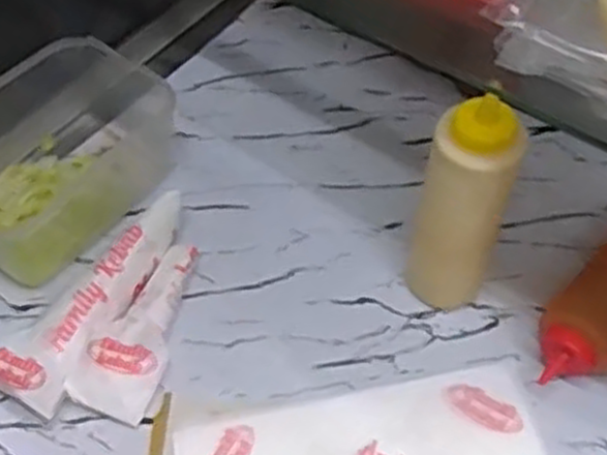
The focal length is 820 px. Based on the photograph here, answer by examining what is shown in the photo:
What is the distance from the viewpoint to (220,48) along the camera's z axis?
80.4 cm

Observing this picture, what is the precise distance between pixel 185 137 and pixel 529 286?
12.63 inches

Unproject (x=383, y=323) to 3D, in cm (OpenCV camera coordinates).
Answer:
(6.1, 7.3, 62.8)

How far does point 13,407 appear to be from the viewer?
586mm

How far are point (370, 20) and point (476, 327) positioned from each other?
34.2 cm

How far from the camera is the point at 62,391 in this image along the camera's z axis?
0.565 metres

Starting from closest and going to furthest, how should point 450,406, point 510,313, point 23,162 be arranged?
point 450,406 < point 510,313 < point 23,162

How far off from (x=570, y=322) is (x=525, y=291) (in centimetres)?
7.4

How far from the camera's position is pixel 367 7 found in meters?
0.808

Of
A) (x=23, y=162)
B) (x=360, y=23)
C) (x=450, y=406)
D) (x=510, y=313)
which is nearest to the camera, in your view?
(x=450, y=406)

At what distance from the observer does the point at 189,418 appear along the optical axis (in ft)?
1.886

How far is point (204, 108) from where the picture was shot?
2.472 feet

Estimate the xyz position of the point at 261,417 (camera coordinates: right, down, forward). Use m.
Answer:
(-0.030, 0.134, 0.578)

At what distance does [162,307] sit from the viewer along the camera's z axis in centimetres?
61.5

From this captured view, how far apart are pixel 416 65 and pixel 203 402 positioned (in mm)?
396

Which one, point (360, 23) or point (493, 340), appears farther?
point (360, 23)

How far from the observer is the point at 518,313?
640 mm

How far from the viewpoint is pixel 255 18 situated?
0.833m

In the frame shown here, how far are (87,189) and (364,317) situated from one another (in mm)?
241

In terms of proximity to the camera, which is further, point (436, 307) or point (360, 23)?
point (360, 23)

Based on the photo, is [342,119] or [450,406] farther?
[342,119]

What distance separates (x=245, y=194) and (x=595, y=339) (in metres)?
0.299

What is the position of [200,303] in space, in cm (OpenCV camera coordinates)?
(-8.0, 5.9, 63.2)
